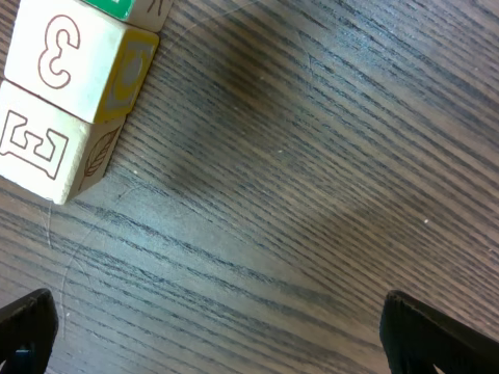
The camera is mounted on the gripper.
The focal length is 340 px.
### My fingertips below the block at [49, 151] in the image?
Yes.

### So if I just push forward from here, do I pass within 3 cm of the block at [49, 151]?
No

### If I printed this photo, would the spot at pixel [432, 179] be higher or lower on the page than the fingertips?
In the photo, the spot at pixel [432, 179] appears higher than the fingertips.

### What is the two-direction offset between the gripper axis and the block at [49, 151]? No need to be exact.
Move 5 cm to the left and 4 cm up.

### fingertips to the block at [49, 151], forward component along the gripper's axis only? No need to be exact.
3 cm along the approach axis.

